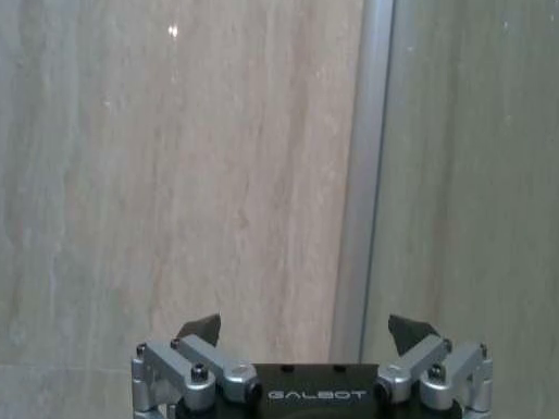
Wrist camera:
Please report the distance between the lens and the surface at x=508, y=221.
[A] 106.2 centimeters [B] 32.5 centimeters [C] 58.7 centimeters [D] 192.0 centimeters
C

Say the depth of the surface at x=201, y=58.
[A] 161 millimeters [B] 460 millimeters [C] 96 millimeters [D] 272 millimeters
B

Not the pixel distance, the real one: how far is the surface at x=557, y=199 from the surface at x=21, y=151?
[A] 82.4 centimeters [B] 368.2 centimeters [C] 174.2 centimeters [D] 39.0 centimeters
A

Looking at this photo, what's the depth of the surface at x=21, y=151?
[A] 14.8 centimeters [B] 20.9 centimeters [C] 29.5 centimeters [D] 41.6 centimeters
D

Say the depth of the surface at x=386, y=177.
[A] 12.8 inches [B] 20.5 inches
B

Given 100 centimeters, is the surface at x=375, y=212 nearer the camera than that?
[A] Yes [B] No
A

